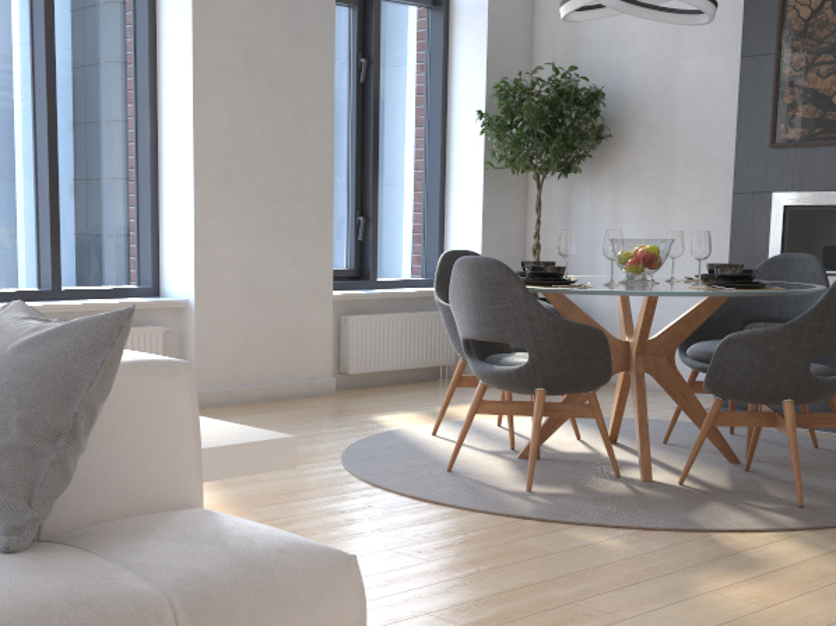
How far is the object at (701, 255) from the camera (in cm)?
507.9
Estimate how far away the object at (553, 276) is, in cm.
493.5
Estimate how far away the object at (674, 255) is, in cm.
542.6
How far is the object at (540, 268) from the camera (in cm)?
566.2
